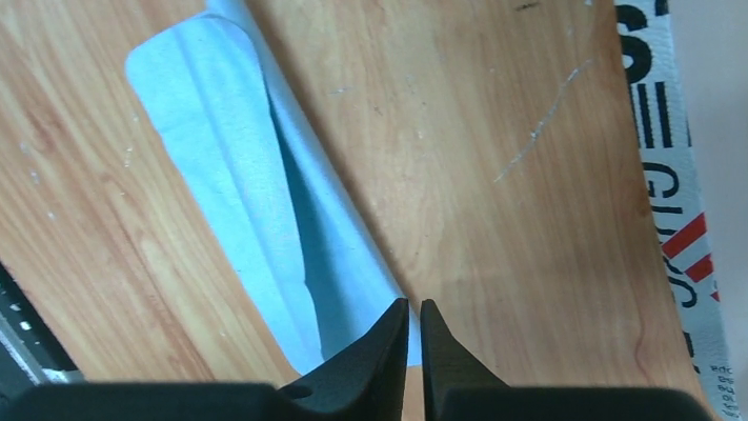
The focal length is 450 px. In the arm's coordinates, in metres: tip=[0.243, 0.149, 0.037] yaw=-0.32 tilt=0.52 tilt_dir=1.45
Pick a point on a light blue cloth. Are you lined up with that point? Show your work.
Light blue cloth: at (204, 76)
Where the gripper would land: (423, 280)
Error right in the image ≈ -0.067 m
Error up in the image ≈ 0.073 m
Image right, in the arm's axes = (cos(yaw), sin(yaw)) = (cos(-0.32), sin(-0.32)) = (0.949, -0.315)
Image up, in the arm's axes = (-sin(yaw), cos(yaw)) = (0.315, 0.949)
Move = error right * image right + error up * image up = -0.067 * (0.949, -0.315) + 0.073 * (0.315, 0.949) = (-0.041, 0.090) m
New position = tip + move = (0.243, 0.149) + (-0.041, 0.090) = (0.202, 0.239) m
Distance to move = sqrt((-0.041)^2 + 0.090^2) = 0.099 m
Lined up (within 0.02 m)? 0.099 >= 0.02, so no
